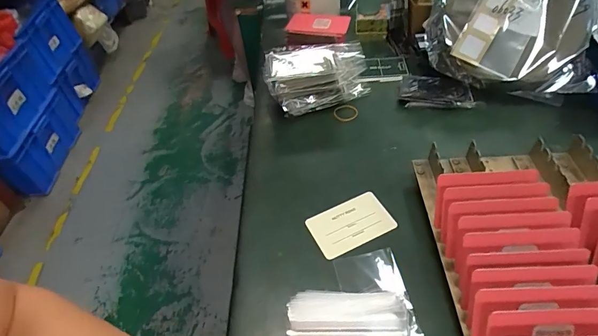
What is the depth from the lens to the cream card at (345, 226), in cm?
39.6
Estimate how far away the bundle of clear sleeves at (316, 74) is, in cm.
53.1
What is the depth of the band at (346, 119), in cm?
51.8
